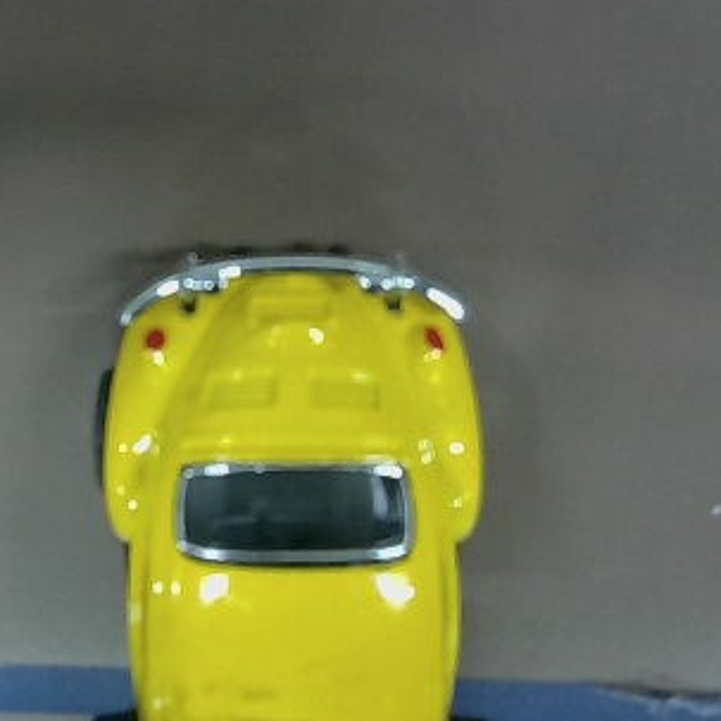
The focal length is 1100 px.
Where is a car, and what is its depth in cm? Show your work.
Position in the image: (291, 577)
Edges: (126, 610), (459, 599)
Size in the image = sqrt((459 - 126)**2 + (610 - 599)**2) = 333 px
True size ~ 4.0 cm
Depth = focal length * true size / size in the image = 1100 * 4.0 / 333 = 13.2 cm
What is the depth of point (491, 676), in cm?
17.3
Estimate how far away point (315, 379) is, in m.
0.128
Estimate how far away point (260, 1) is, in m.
0.127
